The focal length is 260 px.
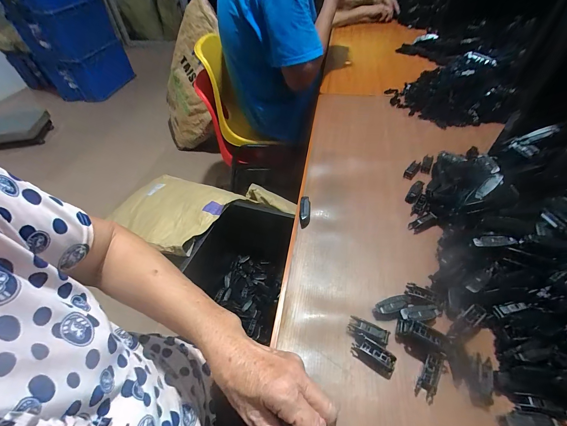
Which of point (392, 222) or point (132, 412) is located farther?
point (392, 222)

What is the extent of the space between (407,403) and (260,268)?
77.5 cm

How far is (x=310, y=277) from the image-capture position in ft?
1.27

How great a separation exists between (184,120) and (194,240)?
3.504 feet

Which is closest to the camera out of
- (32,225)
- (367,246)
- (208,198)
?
(32,225)

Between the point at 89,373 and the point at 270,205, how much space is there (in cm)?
82.4

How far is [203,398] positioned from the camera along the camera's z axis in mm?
363

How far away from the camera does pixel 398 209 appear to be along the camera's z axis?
1.556 feet

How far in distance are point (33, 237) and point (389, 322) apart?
0.39m

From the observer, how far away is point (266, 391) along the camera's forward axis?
22.6cm

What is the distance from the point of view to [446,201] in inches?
17.75

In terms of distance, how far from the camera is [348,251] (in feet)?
1.36

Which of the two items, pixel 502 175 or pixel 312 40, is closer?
pixel 502 175

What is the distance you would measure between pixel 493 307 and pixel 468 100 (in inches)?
23.04

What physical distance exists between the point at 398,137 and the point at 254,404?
67.2 cm

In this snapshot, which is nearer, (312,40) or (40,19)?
(312,40)

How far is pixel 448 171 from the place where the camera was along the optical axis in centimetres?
50.7

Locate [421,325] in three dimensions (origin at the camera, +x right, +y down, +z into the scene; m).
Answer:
(0.160, 0.130, 0.302)

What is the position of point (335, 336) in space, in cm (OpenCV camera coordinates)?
(6.5, 15.3, 32.4)

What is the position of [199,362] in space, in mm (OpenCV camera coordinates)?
(-130, 231, 403)

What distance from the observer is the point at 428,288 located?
0.36 m

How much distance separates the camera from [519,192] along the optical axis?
397 mm

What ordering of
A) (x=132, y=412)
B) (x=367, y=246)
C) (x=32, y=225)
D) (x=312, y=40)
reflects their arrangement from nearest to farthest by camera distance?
(x=32, y=225)
(x=132, y=412)
(x=367, y=246)
(x=312, y=40)
